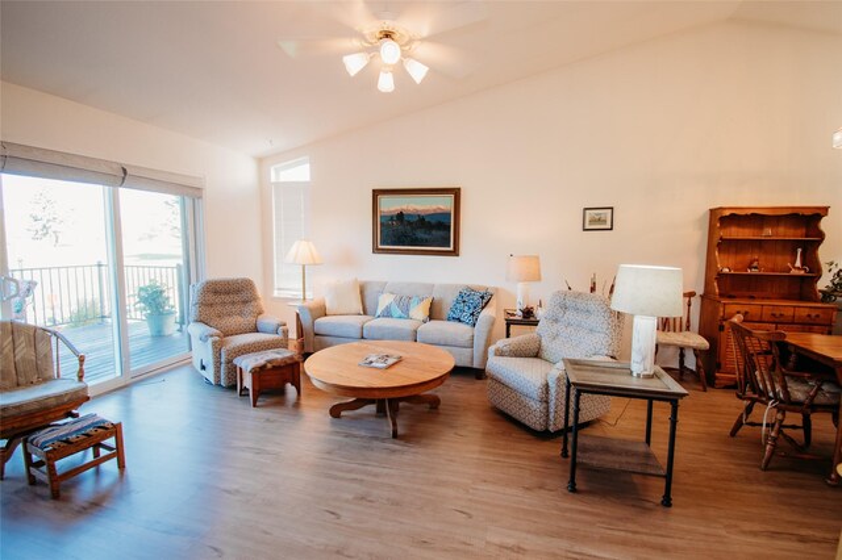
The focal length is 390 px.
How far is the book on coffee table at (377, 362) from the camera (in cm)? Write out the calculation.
Edges: (360, 361), (400, 361)
Physical size ≈ 31.6 cm
Size in pixels = 400 − 360 = 40 px
Depth = focal length × physical size / size in pixels = 390 × 31.6 / 40 = 308.1 cm
